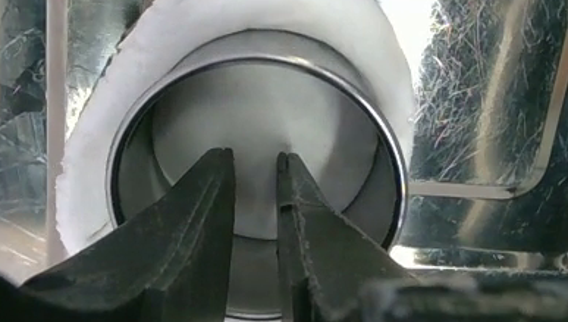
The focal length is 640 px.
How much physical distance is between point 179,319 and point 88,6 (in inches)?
3.68

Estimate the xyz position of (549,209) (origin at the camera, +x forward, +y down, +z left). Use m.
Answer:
(0.185, 0.014, -0.076)

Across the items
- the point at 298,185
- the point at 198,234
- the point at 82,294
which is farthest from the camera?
the point at 298,185

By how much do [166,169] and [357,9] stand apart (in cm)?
6.3

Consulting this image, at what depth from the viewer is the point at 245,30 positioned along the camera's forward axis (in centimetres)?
15.1

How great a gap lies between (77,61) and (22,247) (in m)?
0.054

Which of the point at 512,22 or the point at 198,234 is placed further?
the point at 512,22

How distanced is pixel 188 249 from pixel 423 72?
9.5 cm

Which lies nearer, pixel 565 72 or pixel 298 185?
pixel 298 185

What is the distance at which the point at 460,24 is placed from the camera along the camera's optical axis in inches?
6.27

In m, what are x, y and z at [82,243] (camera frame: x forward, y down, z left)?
(0.167, 0.021, 0.052)

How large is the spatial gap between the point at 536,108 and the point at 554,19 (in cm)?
2.4

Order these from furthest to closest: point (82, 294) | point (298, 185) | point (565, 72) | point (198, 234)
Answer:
1. point (565, 72)
2. point (298, 185)
3. point (198, 234)
4. point (82, 294)

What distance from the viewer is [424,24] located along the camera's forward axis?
158 mm

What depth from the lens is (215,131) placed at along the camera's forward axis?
161mm

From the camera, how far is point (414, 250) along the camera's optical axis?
0.607 feet

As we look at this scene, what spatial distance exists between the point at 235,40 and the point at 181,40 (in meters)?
0.013

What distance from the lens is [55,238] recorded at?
17.0 cm

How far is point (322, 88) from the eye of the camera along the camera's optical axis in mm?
159

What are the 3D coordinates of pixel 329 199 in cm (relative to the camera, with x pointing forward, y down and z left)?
(17.0, 1.0, -1.2)

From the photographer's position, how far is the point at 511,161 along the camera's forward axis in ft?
0.579

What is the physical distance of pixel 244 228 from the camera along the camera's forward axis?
0.171 m

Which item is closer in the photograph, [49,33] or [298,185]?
[298,185]
